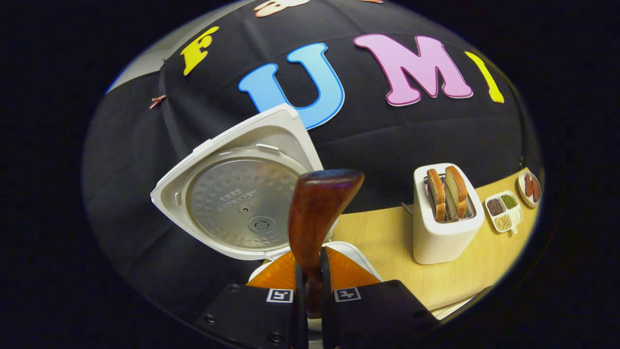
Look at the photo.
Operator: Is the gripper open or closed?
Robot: Closed around an object
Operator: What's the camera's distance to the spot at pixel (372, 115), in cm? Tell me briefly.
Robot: In this image, the depth of the spot at pixel (372, 115) is roughly 40.5cm.
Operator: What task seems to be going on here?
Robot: The gripper seems to be using a brown wooden-looking utensil at an open rice cooker.
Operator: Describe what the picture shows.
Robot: A fisheye view shows a gripper with a brown wooden-looking utensil in front of an open white rice cooker, with a white toaster holding bread on a light wooden table and colourful letters on a black cloth behind.
